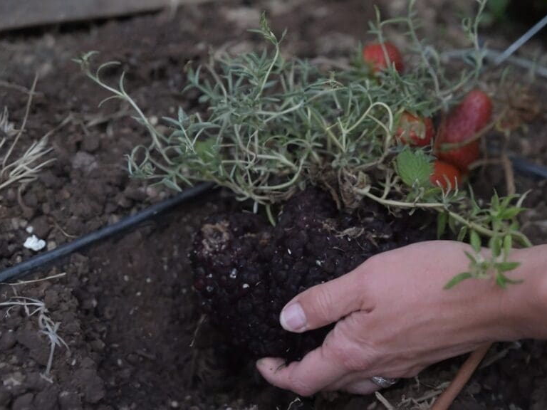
far object the surface at (448,328) vs the red strawberry near (463,130)	red strawberry near (463,130)
viewer distance to the surface at (148,96) (millimetres)	897
depth of the surface at (47,68) (millimetres)	918
